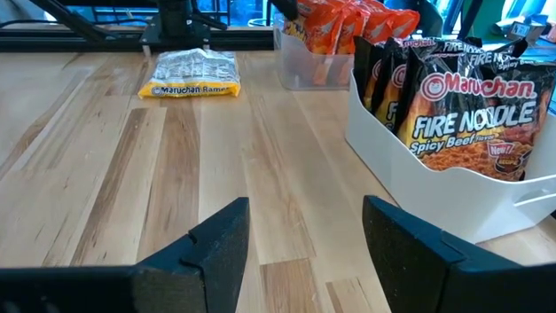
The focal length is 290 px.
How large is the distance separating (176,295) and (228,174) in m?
0.241

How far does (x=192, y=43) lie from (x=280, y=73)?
0.194 meters

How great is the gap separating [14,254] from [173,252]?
223 millimetres

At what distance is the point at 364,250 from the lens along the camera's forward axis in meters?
0.225

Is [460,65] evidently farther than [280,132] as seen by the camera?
No

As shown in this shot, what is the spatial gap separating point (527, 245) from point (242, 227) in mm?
269

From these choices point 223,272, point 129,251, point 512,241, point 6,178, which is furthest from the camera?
point 6,178

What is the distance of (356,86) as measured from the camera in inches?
11.86

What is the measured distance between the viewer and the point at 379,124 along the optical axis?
0.875 feet

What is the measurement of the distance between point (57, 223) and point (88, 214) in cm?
2.2

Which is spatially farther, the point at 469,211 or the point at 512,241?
the point at 512,241

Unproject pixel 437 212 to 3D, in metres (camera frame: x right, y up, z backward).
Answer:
(0.123, -0.043, -0.219)

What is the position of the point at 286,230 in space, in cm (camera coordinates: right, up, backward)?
(0.7, -6.1, -23.7)

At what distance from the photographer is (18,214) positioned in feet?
0.770

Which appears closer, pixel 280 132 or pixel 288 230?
pixel 288 230

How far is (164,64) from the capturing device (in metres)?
0.422

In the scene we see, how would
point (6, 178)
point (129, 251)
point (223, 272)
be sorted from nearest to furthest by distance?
point (223, 272), point (129, 251), point (6, 178)

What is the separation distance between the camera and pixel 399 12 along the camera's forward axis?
1.321 feet

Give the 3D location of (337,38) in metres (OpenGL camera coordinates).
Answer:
(0.082, 0.163, -0.397)

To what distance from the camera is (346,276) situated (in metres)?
0.207

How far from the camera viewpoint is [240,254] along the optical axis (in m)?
0.089

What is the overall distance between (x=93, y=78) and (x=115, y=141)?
19.1 cm

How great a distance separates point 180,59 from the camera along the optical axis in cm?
42.3
